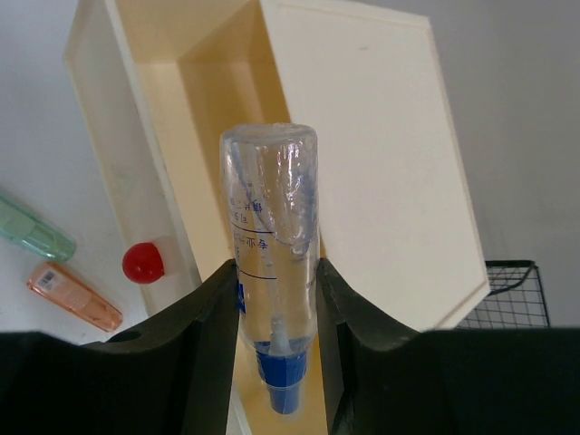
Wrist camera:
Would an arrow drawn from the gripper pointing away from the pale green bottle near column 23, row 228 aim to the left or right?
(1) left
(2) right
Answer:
(2)
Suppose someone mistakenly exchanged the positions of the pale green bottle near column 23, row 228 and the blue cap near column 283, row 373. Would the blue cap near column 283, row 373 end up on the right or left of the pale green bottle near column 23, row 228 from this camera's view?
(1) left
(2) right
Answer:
(1)
